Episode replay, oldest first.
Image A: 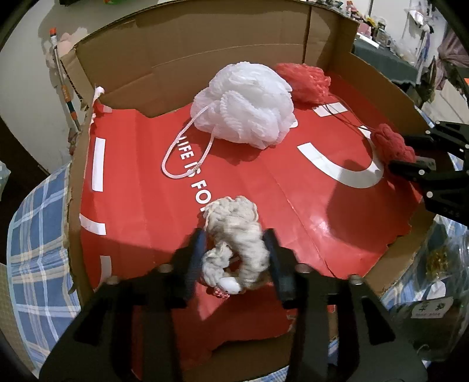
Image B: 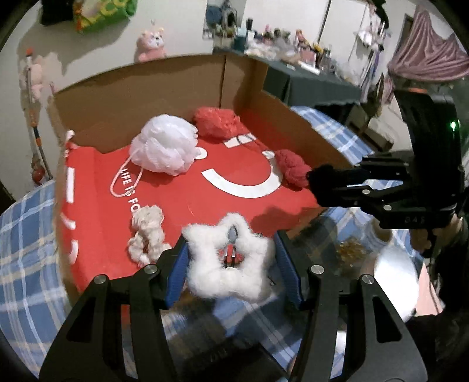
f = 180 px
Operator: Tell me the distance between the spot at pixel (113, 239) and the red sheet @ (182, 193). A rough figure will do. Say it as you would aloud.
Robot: eleven centimetres
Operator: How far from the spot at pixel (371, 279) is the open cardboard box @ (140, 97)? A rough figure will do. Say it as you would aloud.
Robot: thirty-two centimetres
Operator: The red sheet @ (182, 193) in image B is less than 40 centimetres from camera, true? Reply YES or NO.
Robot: YES
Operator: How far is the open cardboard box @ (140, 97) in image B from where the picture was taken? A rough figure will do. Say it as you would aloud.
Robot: twenty-three centimetres
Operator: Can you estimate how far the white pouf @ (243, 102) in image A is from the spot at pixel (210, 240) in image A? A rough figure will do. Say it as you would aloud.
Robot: ten centimetres
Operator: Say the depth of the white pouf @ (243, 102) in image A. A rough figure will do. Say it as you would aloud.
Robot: thirteen centimetres
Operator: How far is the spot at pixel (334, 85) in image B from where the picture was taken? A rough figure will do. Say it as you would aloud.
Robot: ninety centimetres
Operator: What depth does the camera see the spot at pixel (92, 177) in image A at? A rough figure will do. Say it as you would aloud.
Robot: eleven centimetres
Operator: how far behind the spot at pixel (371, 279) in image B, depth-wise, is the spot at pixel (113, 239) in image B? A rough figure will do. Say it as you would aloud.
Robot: eleven centimetres
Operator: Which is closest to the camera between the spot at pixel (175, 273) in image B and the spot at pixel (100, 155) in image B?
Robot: the spot at pixel (175, 273) in image B
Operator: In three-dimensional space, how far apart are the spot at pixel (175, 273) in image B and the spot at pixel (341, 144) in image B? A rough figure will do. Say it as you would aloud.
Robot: forty-six centimetres
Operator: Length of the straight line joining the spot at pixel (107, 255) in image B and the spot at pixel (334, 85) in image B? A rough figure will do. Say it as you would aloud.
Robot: one hundred thirty-one centimetres
